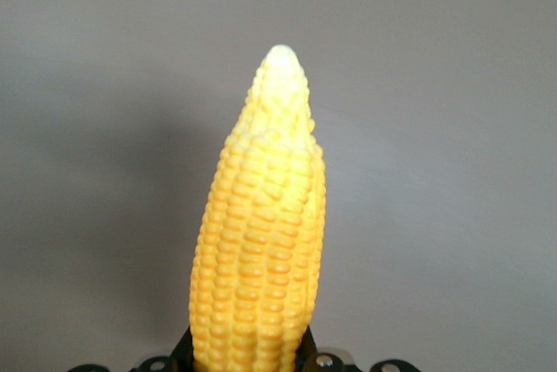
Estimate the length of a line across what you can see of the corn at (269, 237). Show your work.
Actual span ≈ 4.0 cm
Endpoints: (200, 228), (321, 245)
Apparent span = sqrt((321 - 200)^2 + (245 - 228)^2) = 122 px
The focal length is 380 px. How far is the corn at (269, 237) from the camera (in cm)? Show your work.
Depth = focal length * actual span / apparent span = 380 * 4.0 / 122 = 12.5 cm
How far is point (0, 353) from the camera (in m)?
0.26
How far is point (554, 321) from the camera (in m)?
0.30
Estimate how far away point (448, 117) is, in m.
0.27
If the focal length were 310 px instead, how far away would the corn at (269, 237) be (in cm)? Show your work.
Depth = focal length * actual span / apparent span = 310 * 4.0 / 122 = 10.2 cm
